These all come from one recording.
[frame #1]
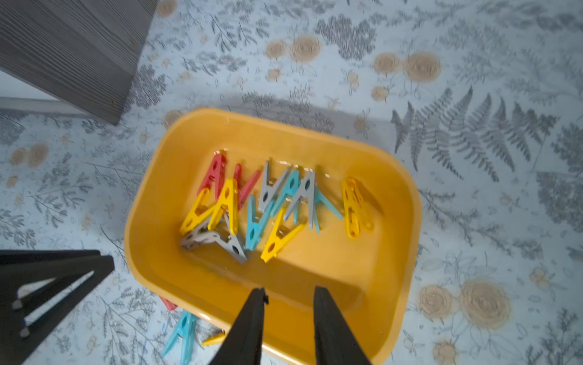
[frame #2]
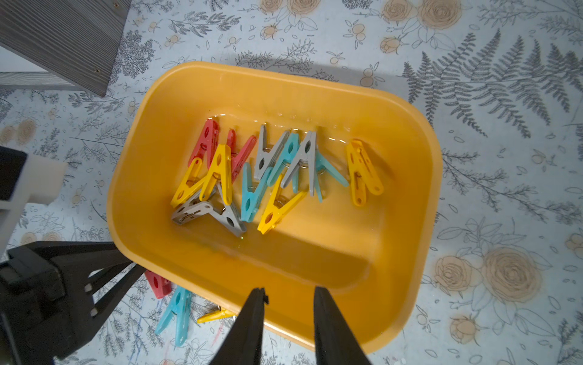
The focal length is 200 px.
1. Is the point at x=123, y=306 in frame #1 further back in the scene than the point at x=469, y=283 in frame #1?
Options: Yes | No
Yes
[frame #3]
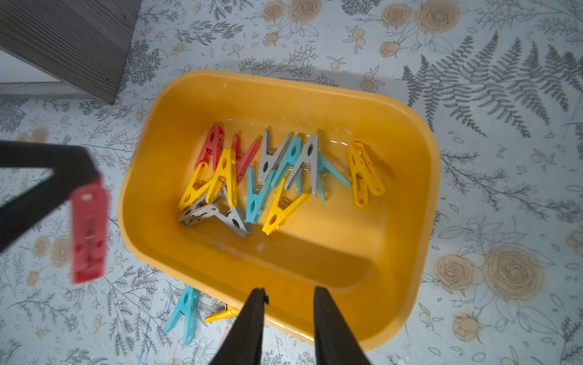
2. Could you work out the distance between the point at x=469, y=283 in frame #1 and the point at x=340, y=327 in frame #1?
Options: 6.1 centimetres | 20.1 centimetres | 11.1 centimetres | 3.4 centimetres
20.1 centimetres
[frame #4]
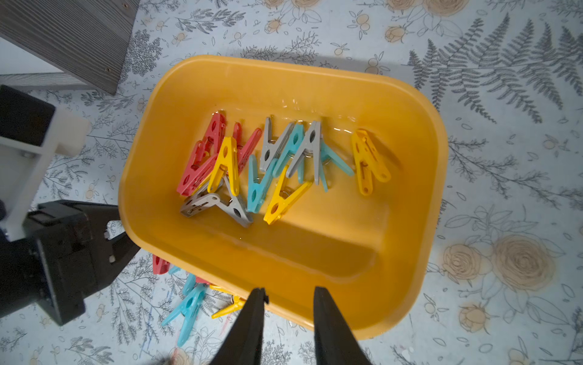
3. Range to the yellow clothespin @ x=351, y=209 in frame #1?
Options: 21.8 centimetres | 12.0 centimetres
21.8 centimetres
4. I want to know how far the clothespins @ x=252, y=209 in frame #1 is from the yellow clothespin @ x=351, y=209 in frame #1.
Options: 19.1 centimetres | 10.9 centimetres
10.9 centimetres
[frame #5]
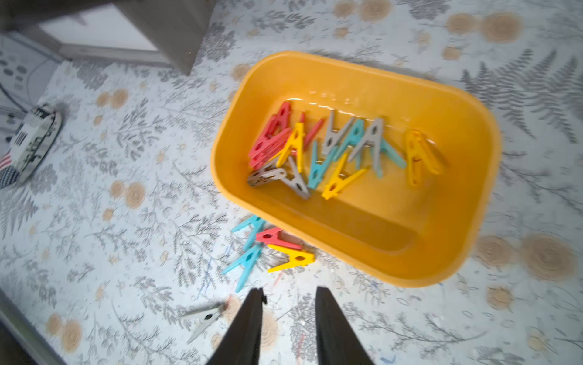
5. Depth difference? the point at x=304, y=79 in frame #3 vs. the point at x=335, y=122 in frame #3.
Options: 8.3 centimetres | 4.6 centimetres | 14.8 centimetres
4.6 centimetres
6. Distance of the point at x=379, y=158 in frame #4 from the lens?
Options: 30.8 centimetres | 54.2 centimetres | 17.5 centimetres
17.5 centimetres
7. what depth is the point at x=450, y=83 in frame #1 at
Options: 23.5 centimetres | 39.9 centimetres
23.5 centimetres
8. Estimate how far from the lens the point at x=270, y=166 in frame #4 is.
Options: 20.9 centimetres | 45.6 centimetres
20.9 centimetres
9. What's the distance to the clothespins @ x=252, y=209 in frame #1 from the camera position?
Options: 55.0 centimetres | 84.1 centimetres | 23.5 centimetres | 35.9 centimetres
23.5 centimetres
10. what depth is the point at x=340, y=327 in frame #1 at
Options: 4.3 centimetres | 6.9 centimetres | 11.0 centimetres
6.9 centimetres
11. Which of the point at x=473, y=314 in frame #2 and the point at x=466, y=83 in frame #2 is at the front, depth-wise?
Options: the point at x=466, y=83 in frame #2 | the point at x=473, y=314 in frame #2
the point at x=473, y=314 in frame #2
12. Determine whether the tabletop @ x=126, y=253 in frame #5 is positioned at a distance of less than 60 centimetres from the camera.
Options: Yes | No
Yes
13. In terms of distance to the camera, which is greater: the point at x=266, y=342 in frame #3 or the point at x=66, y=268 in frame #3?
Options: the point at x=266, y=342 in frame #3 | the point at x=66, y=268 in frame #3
the point at x=66, y=268 in frame #3
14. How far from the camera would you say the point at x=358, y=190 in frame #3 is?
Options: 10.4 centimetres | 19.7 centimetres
19.7 centimetres
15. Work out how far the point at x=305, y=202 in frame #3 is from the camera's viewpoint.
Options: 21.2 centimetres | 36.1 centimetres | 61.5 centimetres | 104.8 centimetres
21.2 centimetres
